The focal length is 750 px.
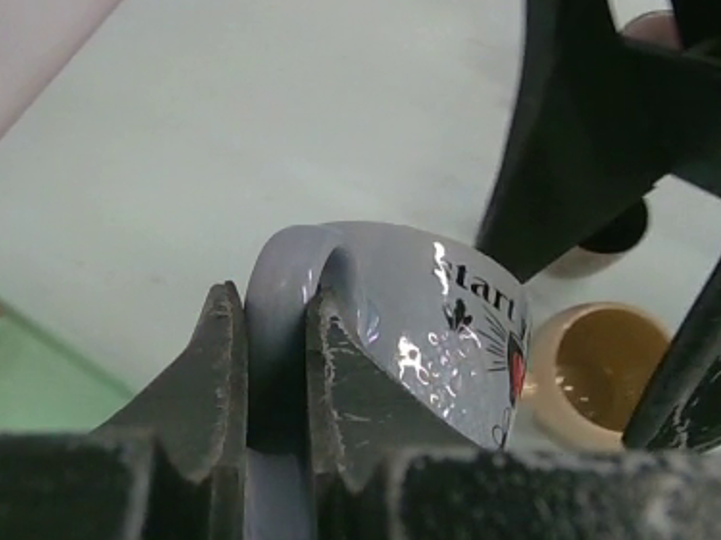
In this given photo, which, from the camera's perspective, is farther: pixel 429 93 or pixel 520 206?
pixel 429 93

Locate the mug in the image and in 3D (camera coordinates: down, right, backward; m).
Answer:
[441, 327], at (0.012, 0.017, -0.163)

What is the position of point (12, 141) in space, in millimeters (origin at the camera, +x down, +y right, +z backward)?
(-112, -305, -626)

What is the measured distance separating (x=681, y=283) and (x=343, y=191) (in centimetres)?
27.2

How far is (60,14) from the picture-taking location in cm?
62.1

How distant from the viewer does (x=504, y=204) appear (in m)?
0.235

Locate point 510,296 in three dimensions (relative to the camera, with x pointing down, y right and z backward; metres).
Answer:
(0.006, 0.035, -0.181)

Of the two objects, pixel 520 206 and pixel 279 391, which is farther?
pixel 520 206

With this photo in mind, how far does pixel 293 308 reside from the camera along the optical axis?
5.41 inches

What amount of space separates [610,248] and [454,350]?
0.422 m

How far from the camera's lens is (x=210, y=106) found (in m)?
0.643

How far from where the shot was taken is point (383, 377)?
0.100 m

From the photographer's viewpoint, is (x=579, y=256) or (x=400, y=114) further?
(x=400, y=114)

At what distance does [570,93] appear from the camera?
225 mm

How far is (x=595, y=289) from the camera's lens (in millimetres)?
597

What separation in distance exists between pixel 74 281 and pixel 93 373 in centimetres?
7.9

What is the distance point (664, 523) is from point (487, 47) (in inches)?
26.79

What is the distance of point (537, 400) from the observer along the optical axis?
1.648ft
